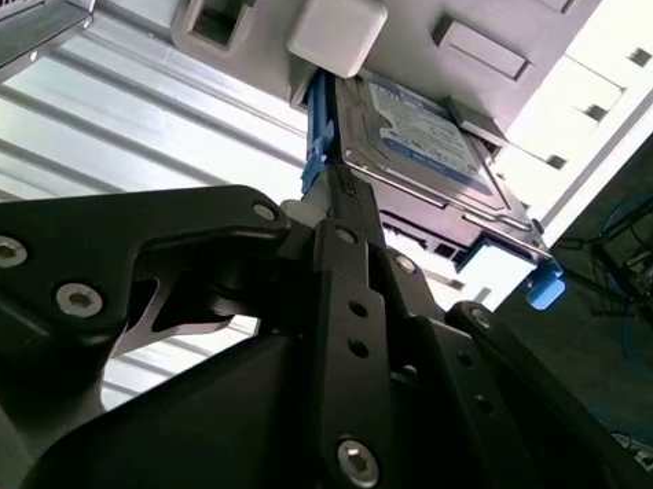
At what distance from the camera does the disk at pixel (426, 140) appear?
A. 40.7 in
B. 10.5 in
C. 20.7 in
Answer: B
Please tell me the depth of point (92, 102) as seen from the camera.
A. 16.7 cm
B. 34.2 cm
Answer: B
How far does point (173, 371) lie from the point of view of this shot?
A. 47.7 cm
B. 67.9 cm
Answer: A
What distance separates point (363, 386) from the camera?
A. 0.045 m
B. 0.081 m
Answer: B
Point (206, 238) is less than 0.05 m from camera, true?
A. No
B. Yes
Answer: A
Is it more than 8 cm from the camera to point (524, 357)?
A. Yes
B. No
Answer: A
